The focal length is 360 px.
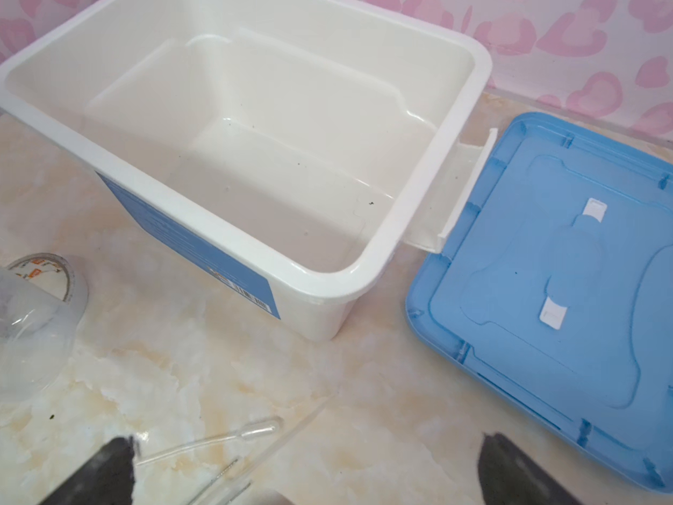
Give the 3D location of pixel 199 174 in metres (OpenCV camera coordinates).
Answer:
(-0.169, -0.088, 0.426)

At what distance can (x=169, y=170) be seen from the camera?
421 mm

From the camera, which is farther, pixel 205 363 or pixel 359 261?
pixel 205 363

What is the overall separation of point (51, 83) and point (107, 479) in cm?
32.2

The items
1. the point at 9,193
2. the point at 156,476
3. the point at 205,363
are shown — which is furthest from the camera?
the point at 9,193

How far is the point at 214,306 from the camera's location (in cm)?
35.4

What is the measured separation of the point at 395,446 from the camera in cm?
30.6

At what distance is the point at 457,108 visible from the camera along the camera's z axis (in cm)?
24.8

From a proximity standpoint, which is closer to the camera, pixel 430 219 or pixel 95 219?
pixel 430 219

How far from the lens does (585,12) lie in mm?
448

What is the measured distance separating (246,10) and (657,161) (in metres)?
0.48

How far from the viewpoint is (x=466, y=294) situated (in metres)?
0.37

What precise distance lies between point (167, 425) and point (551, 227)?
42.3 centimetres

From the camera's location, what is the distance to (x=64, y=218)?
1.295ft

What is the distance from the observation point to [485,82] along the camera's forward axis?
261 mm

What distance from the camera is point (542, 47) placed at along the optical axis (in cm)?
49.2

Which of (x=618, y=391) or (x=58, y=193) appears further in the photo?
(x=58, y=193)

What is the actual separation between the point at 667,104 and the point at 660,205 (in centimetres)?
14.4

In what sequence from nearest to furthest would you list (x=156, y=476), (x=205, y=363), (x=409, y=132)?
(x=156, y=476) < (x=205, y=363) < (x=409, y=132)

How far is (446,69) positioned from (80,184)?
42.3cm

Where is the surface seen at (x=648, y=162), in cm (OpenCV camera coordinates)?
(35.8, -9.8, 45.3)

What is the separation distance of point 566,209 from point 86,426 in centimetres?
52.0

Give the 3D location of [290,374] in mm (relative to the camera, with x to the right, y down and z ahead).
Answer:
(-44, 104, 328)
